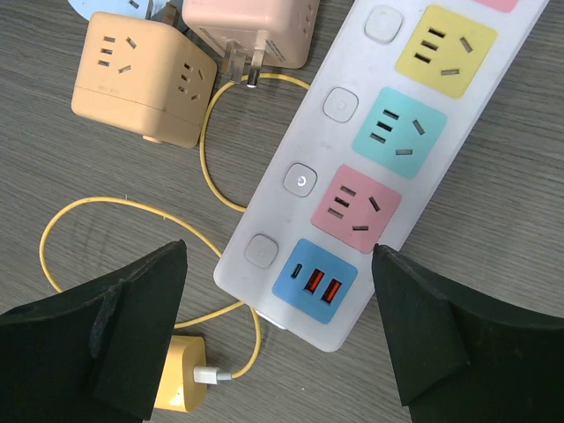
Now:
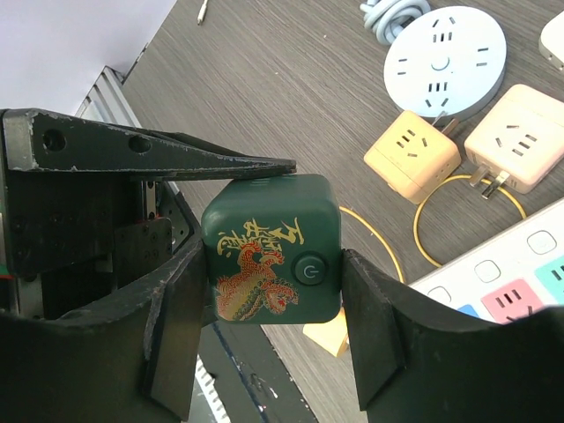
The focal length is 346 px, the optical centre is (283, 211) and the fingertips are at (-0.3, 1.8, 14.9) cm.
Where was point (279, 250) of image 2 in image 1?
out of view
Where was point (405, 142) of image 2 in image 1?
[108, 56]
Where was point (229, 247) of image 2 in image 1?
out of view
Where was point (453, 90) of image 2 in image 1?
out of view
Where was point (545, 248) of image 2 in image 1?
[348, 109]
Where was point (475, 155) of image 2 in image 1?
[208, 32]
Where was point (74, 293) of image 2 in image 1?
out of view
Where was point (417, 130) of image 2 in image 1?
[115, 32]
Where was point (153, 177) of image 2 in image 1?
out of view
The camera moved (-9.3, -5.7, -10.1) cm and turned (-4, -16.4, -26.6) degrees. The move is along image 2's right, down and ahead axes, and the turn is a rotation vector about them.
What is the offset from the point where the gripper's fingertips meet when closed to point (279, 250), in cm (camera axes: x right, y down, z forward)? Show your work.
In image 1: out of view, so can't triangulate
Depth ≈ 13.9 cm
Right of the camera = (x − centre x) × depth ÷ focal length = (279 − 283) × 13.9 ÷ 346 = -0.2 cm
Down from the camera = (y − centre y) × depth ÷ focal length = (250 − 211) × 13.9 ÷ 346 = 1.6 cm
From the fingertips = (right, down, depth) − fingertips = (-0.2, 1.6, 13.9) − (-0.3, 1.8, 14.9) = (0.1, -0.2, -1.0) cm
Between the fingers? yes
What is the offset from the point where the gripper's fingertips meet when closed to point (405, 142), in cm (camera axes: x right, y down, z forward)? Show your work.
In image 1: (108, 56)
Lens distortion: small
Without the rotation = (108, 56) rotated by (4, 16.4, 26.6) degrees = (299, -1)
Shift in y = -1 − 142 = -143 px
Pixels from centre = -1 − 211 = -212 px
Depth = (focal length × move down − pixels from centre × move ahead) ÷ shift = (346 × (-5.7) − (-212) × (-10.1)) ÷ (-143) = (-1972.2 − 2141.2) ÷ (-143) = -4113.4 ÷ (-143) = 28.8 cm
Right of the camera = (x − centre x) × depth ÷ focal length = (405 − 283) × 28.8 ÷ 346 = 10.2 cm
Down from the camera = (y − centre y) × depth ÷ focal length = (142 − 211) × 28.8 ÷ 346 = -5.7 cm
From the fingertips = (right, down, depth) − fingertips = (10.2, -5.7, 28.8) − (-0.3, 1.8, 14.9) = (10.5, -7.5, 13.9) cm
Between the fingers? no
